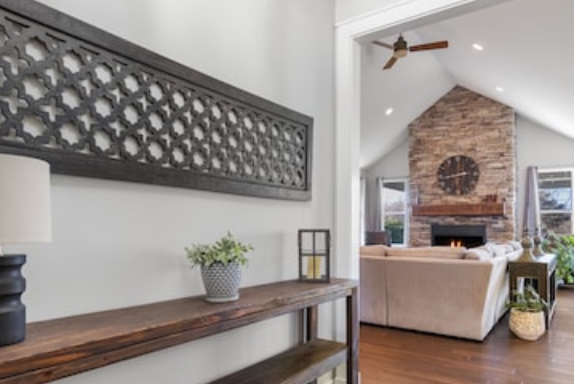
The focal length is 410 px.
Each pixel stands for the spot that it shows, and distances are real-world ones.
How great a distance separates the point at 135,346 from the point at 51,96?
2.75 ft

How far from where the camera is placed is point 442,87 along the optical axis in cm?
827

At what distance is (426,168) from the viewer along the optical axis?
869 centimetres

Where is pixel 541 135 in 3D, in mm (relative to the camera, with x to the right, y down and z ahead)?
(4950, -1066, 8236)

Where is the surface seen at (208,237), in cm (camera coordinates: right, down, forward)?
(-36, 22, 186)

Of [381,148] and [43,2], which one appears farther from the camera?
[381,148]

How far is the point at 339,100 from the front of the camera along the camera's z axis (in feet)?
9.15

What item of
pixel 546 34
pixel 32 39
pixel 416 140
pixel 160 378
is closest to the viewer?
pixel 32 39

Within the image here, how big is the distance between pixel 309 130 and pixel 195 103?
0.88 metres

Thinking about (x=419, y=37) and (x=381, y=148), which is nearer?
(x=419, y=37)

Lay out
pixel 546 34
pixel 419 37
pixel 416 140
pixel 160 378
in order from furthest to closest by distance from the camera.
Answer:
pixel 416 140
pixel 419 37
pixel 546 34
pixel 160 378

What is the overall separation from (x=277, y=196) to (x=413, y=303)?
8.35ft

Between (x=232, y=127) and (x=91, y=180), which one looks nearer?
(x=91, y=180)

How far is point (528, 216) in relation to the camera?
795cm

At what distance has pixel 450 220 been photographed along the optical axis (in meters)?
8.29

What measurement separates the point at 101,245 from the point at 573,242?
688cm

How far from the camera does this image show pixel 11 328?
98 centimetres

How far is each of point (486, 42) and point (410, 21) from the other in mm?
3030

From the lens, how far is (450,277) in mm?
3873

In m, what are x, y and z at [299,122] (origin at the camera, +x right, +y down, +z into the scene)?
(0.07, -0.39, 2.44)

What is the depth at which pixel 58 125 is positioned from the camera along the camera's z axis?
1339 mm

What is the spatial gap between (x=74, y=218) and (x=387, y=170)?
29.2 feet

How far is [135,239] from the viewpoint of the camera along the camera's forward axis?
155cm
